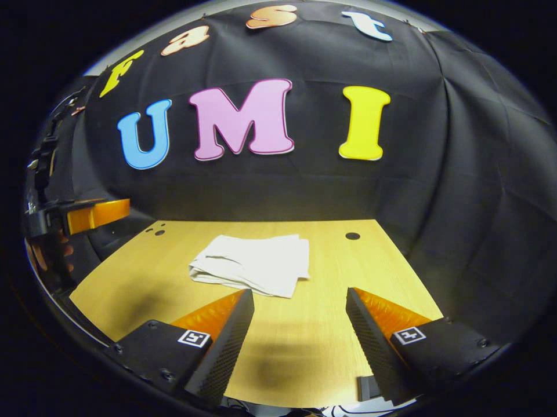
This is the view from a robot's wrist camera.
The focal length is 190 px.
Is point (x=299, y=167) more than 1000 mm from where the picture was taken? Nope
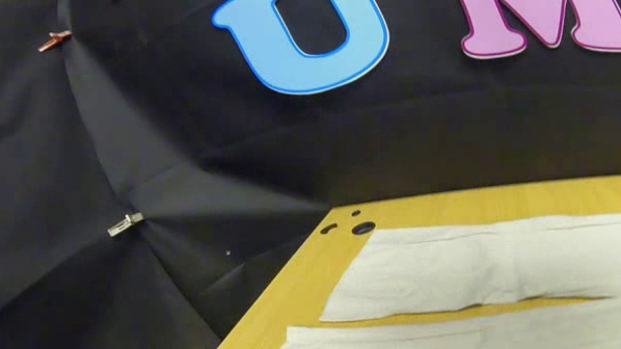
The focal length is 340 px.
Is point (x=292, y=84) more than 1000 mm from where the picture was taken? Nope
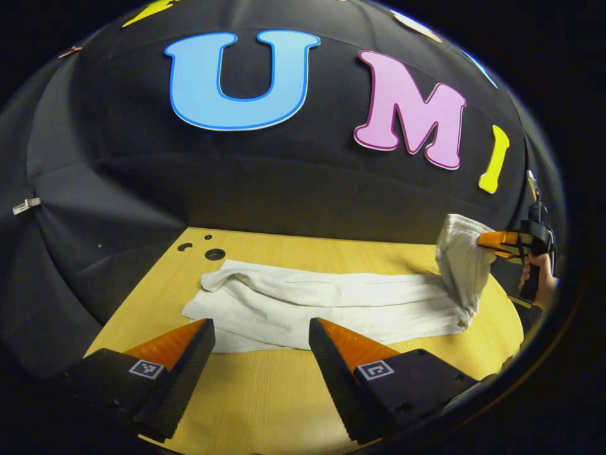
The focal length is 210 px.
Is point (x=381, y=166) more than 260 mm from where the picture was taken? Yep
